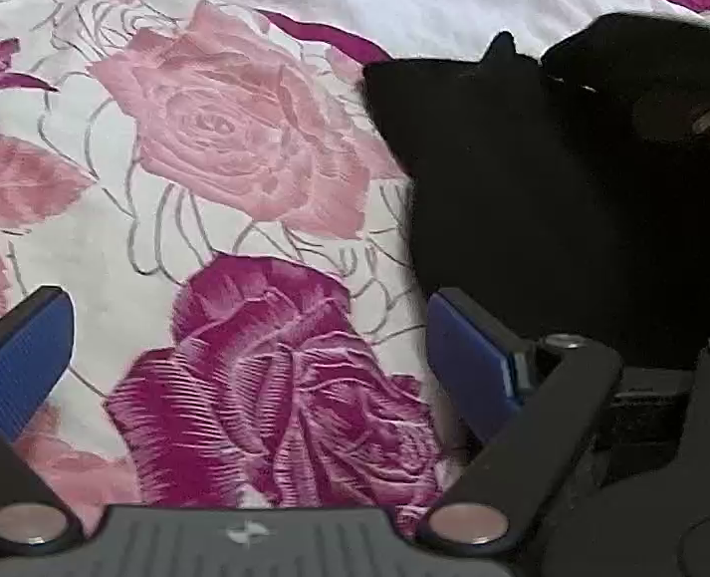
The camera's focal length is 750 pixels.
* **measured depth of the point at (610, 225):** 29 cm
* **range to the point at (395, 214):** 27 cm
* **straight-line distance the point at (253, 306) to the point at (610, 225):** 15 cm
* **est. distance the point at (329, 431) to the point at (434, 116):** 16 cm
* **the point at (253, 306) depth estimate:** 21 cm
